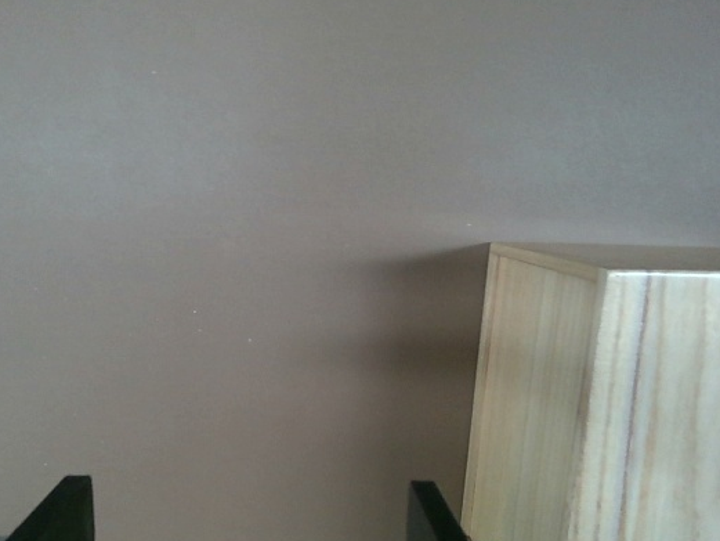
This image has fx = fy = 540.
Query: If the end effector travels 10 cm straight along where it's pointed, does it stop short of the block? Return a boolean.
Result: true
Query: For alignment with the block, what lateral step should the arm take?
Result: right by 23.2 cm
